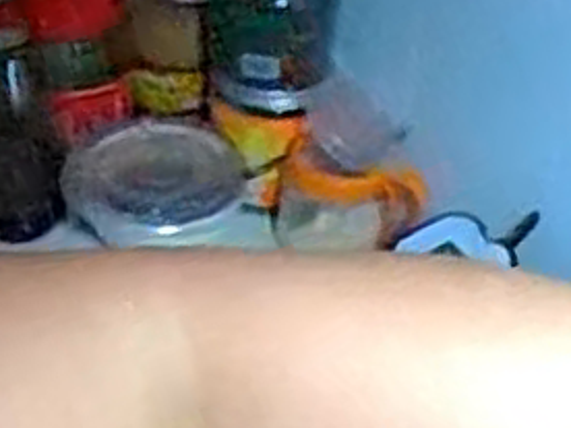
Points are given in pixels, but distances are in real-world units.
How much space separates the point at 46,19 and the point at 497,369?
2.443 feet

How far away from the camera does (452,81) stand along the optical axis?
0.973 metres

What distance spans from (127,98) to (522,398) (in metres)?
0.729

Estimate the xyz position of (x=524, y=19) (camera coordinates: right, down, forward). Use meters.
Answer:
(0.173, -0.141, 0.959)

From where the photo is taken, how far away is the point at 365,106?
98.7cm

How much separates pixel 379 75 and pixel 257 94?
9.3 centimetres

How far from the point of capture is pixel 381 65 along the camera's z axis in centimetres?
97.5

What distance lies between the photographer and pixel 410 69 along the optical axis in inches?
38.24

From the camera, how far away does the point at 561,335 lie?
1.109 ft

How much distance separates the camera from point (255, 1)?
97.6 centimetres

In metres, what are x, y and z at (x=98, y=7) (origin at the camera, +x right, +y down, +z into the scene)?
(-0.148, -0.163, 1.032)

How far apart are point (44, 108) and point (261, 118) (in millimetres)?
167

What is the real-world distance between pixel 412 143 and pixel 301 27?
4.76 inches

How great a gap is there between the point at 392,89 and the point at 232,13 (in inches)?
5.25

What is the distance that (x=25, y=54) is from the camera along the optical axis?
0.976 m

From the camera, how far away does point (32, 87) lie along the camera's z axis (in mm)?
996

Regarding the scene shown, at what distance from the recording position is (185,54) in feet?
3.481

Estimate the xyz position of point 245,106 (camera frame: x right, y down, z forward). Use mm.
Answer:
(-31, -81, 997)
